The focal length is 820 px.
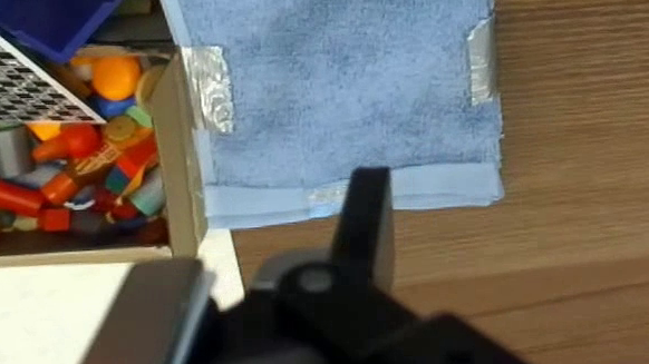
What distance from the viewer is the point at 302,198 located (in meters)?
0.454

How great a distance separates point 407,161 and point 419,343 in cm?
35.0

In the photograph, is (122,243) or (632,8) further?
(122,243)

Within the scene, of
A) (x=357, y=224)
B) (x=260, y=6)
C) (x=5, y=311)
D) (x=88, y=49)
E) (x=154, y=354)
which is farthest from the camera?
(x=5, y=311)

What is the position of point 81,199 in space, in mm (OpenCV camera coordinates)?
(-304, 19, 1138)

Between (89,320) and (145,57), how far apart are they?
45.9cm

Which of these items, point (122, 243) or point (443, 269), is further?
point (122, 243)

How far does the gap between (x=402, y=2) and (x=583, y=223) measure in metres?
0.181

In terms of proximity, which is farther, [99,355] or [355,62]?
[355,62]

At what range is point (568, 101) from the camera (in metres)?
0.444

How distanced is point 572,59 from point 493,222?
0.361ft

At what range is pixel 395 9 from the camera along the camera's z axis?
400mm

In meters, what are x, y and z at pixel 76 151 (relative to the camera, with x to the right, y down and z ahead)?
(-0.305, -0.042, 1.109)

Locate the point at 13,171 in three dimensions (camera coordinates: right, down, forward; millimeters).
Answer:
(-381, -17, 1124)

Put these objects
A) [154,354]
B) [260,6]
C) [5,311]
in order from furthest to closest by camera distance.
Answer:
1. [5,311]
2. [260,6]
3. [154,354]

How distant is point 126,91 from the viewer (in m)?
1.065

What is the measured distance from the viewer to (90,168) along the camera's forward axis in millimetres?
1111

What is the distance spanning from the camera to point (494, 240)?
1.600 feet

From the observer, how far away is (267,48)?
0.423 metres

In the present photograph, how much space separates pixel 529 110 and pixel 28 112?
0.763 m

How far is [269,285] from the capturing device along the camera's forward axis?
0.392ft

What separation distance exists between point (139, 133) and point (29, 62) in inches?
8.05

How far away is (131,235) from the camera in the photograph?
1.112 meters
